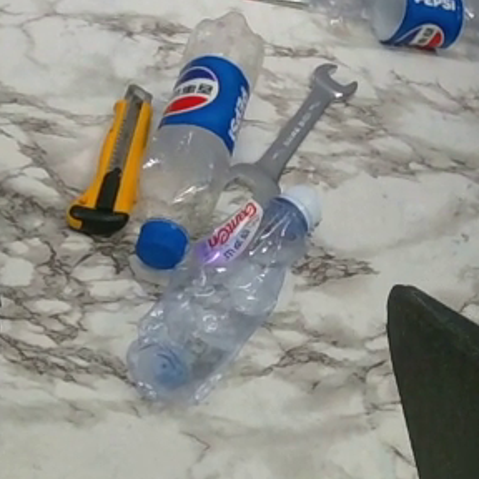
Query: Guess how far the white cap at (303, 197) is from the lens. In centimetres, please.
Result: That's 45.0 centimetres.
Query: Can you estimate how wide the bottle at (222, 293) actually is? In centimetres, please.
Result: Somewhere near 6.3 centimetres.
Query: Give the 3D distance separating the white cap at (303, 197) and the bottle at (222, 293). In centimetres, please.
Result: I'd say 9.1 centimetres.
